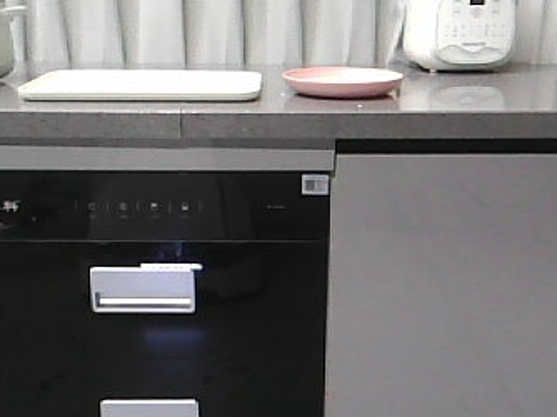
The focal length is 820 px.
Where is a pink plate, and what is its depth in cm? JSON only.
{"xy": [377, 84], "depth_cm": 127.4}
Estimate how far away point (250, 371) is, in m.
1.36
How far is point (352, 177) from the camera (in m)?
1.23
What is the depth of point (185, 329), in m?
1.33
